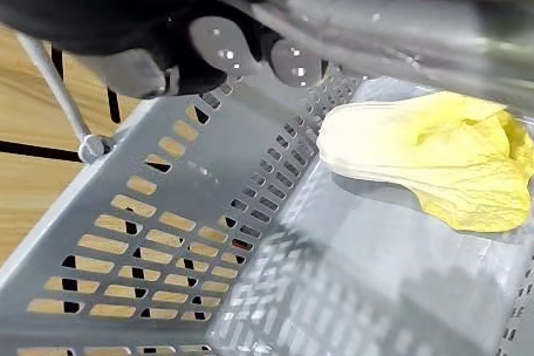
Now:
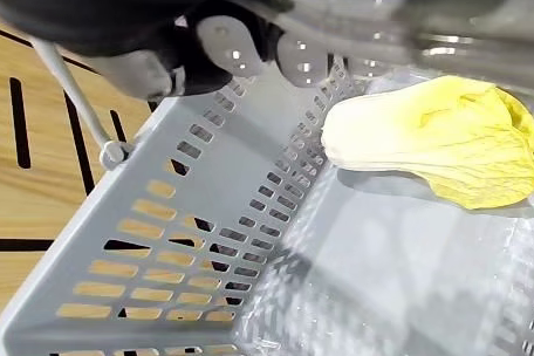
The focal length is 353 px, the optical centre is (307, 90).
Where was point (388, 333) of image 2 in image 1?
[345, 266]
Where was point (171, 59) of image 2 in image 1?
on the gripper
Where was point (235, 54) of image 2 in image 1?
on the gripper
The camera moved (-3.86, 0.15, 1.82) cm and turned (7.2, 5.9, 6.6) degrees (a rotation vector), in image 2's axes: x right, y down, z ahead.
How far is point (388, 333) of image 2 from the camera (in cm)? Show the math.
Match in image 1: (345, 266)
Lens distortion: small
Without the rotation = (345, 266) rotated by (-7.2, -5.9, -6.6) degrees = (334, 319)
Parallax in x = 334 - 388 = -54 px
Pixels from centre = 334 - 307 = 27 px
Depth = (focal length * move right - pixels from centre * move ahead) / parallax = (353 * (-3.86) - 27 * 1.82) / (-54) = (-1362.58 - 49.14) / (-54) = -1411.72 / (-54) = 26.1 cm
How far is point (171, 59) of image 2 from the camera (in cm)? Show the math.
Match in image 1: it moves with the camera, so can't triangulate
Depth by eye ≈ 8.7 cm
